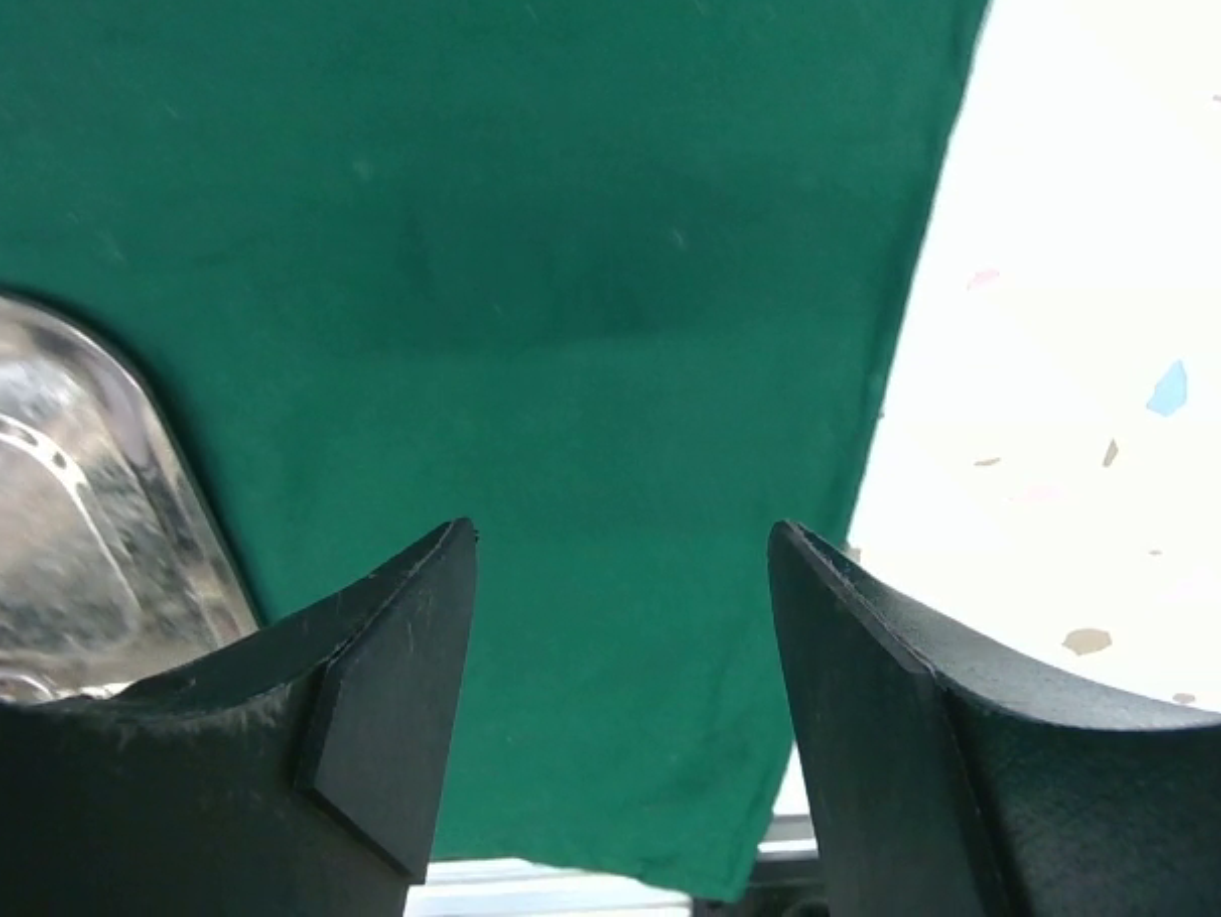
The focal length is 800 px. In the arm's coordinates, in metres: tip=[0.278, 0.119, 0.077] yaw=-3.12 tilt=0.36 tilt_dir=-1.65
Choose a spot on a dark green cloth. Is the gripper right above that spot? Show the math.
Dark green cloth: at (520, 240)
Going straight down, the gripper lands at: (614, 388)
Offset right in the image ≈ -0.021 m
Offset up in the image ≈ 0.039 m
Image right, in the arm's axes = (cos(yaw), sin(yaw)) = (cos(-3.12), sin(-3.12)) = (-1.000, -0.022)
Image up, in the arm's axes = (-sin(yaw), cos(yaw)) = (0.022, -1.000)
Move = offset right * image right + offset up * image up = -0.021 * (-1.000, -0.022) + 0.039 * (0.022, -1.000) = (0.022, -0.039) m
New position = tip + move = (0.278, 0.119) + (0.022, -0.039) = (0.300, 0.080) m
Length of the move = sqrt(0.022^2 + (-0.039)^2) = 0.045 m
Lined up (within 0.02 m)? 0.045 >= 0.02, so no
